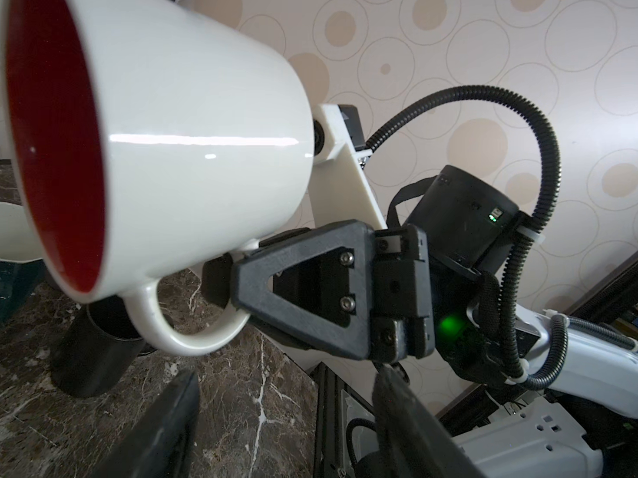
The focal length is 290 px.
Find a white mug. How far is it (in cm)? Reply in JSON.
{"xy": [159, 113], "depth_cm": 6.8}
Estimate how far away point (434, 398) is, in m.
0.660
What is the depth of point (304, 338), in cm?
13.2
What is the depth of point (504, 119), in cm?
53.7
